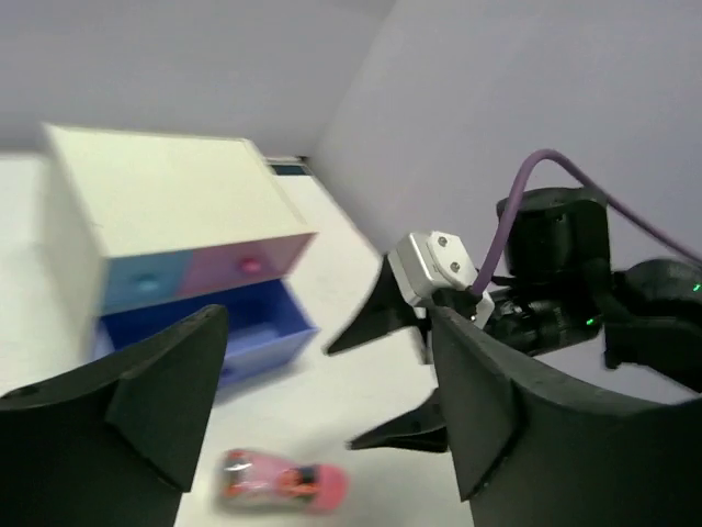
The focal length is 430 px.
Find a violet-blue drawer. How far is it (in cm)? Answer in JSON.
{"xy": [271, 329], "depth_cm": 57.8}
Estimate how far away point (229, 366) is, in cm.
45.5
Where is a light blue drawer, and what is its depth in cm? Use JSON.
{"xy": [139, 280], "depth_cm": 38.3}
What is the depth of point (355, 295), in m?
0.717
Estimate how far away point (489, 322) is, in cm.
30.5
